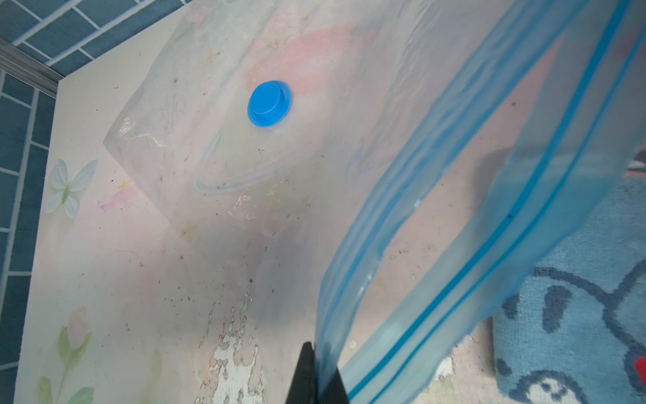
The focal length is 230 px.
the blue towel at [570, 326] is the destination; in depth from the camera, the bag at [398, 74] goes closer
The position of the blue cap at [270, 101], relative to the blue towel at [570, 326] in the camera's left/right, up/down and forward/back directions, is 185 mm left, 163 mm up and 107 mm forward.
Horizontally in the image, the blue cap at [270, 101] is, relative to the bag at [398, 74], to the left.
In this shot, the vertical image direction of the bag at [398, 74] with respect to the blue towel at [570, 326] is up.
